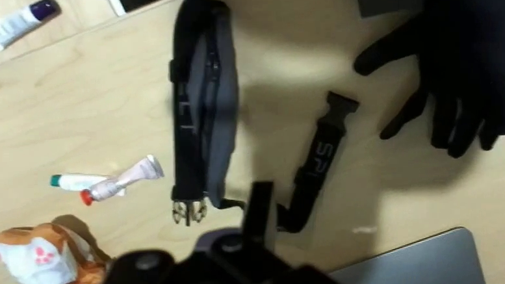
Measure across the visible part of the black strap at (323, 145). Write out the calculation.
True size ≈ 15.2 cm
Edge pixels: (285, 230), (345, 97)
Apparent size = √((345 − 285)² + (230 − 97)²) = 146 px
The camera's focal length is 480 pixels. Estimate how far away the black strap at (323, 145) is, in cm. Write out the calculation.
Depth = focal length × true size / apparent size = 480 × 15.2 / 146 = 50.0 cm
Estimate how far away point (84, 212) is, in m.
0.513
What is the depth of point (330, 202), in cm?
54.1
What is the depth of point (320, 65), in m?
0.468
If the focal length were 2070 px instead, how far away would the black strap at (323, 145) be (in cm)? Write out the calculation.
Depth = focal length × true size / apparent size = 2070 × 15.2 / 146 = 215.5 cm
